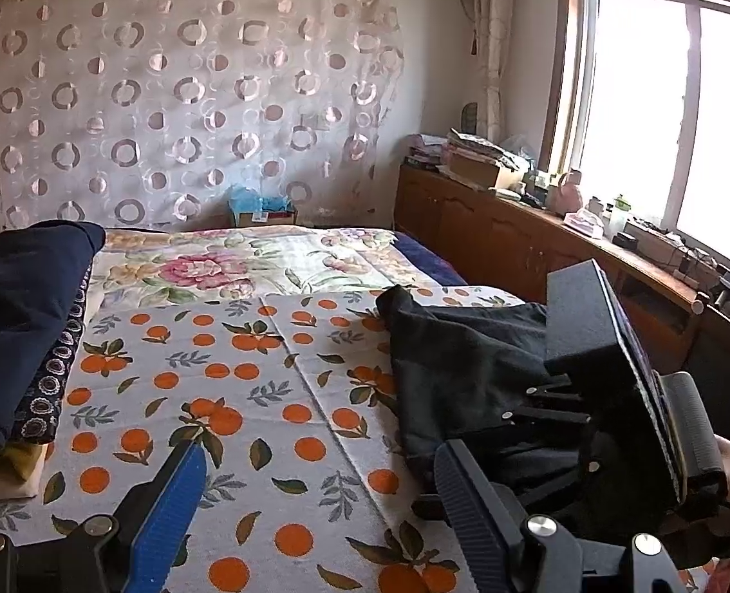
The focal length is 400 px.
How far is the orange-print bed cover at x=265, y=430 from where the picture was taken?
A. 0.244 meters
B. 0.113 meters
A
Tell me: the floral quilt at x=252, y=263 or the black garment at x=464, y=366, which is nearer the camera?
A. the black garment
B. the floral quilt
A
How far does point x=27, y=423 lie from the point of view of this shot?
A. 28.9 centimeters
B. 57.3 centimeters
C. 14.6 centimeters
C
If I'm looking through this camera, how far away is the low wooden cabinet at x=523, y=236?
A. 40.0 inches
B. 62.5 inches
B
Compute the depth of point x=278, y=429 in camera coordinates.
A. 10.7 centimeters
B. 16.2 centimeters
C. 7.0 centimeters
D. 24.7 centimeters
D
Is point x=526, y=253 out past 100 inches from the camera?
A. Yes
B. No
B
